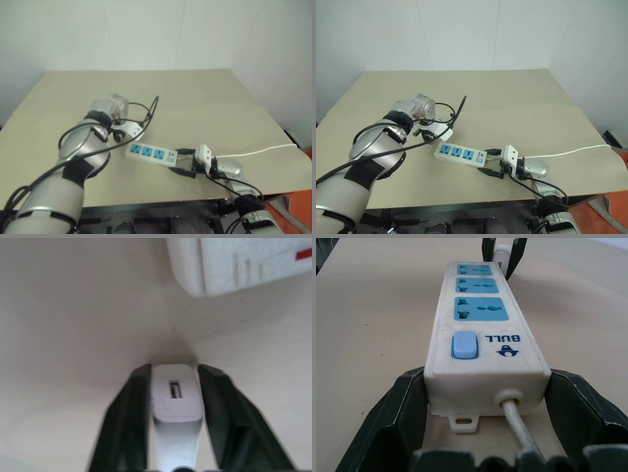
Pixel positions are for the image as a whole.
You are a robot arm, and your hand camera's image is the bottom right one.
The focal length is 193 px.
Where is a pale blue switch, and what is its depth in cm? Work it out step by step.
Position in the image: (464, 345)
Edges: (453, 345), (476, 345)
Size in the image = 476 - 453 = 23 px
True size ≈ 1.0 cm
Depth = focal length * true size / size in the image = 193 * 1.0 / 23 = 8.4 cm
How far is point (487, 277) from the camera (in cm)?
15.7
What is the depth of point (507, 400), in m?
0.087
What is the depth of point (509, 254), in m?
0.198
